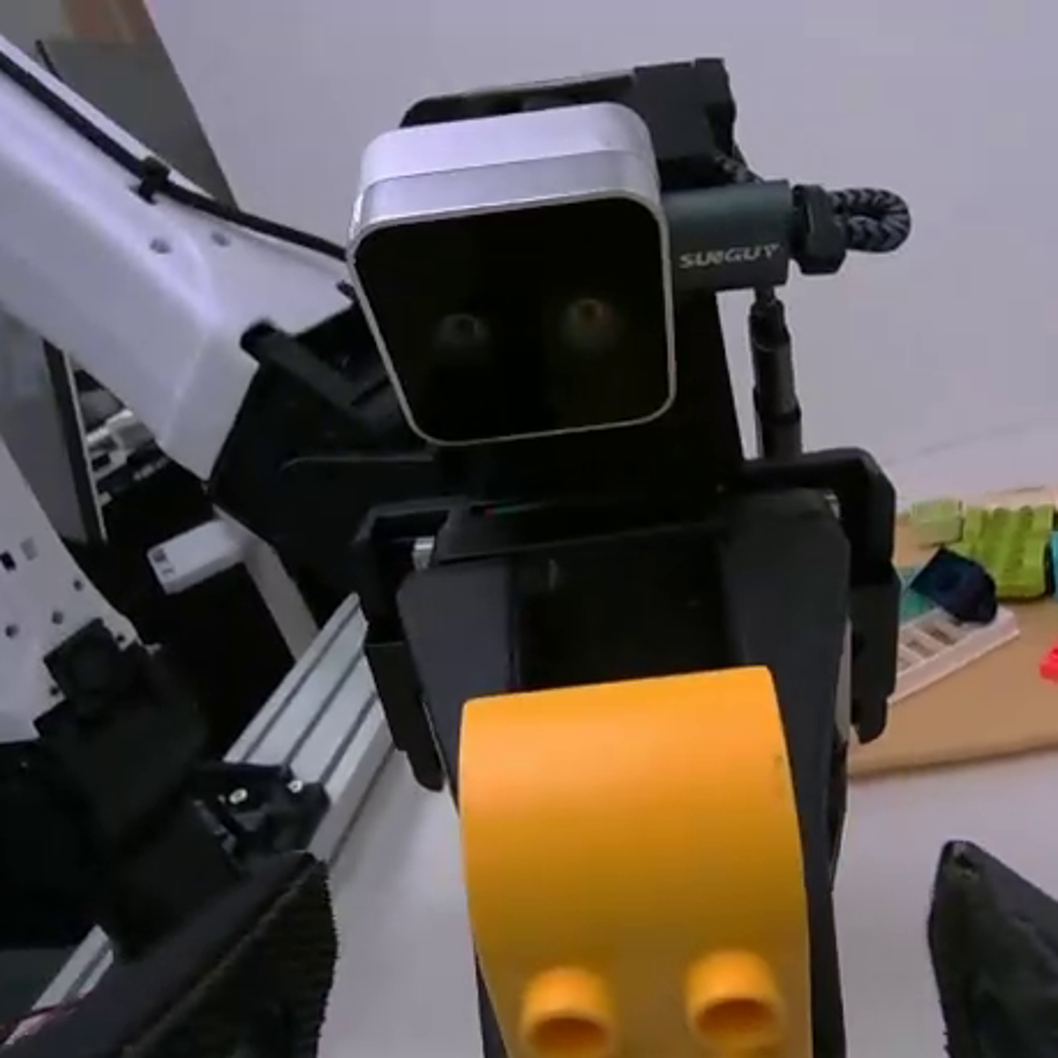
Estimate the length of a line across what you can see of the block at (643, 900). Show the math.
True size: about 3.2 cm
Endpoints: (469, 918), (804, 885)
Size in pixels = sqrt((804 - 469)^2 + (918 - 885)^2) = 337 px
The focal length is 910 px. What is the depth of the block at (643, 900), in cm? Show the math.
Depth = focal length * true size / size in pixels = 910 * 3.2 / 337 = 8.6 cm
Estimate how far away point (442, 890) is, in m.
0.50
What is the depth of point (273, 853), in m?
0.50
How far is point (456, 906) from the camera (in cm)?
48.1
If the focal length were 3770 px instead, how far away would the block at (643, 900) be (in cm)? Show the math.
Depth = focal length * true size / size in pixels = 3770 * 3.2 / 337 = 35.8 cm
